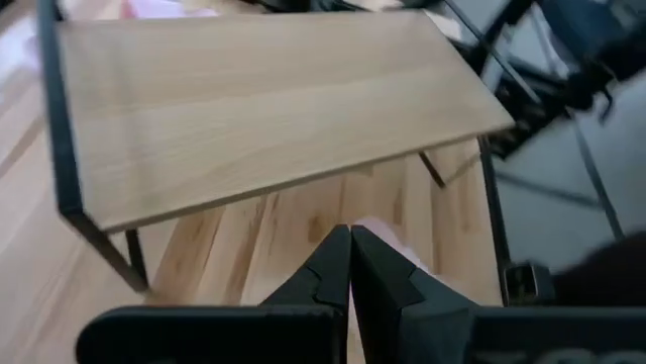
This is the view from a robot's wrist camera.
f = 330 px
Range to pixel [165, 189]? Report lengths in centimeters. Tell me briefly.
That's 21.9 centimetres.
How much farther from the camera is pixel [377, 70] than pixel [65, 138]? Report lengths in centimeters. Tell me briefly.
Approximately 15.5 centimetres.
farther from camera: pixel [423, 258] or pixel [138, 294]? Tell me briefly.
Pixel [423, 258], it's more distant.
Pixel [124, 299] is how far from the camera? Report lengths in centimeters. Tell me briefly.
Roughly 30.6 centimetres from the viewpoint.
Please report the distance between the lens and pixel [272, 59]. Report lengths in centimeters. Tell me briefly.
Close to 30.9 centimetres.
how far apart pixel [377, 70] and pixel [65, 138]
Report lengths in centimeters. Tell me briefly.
Just about 27.6 centimetres.
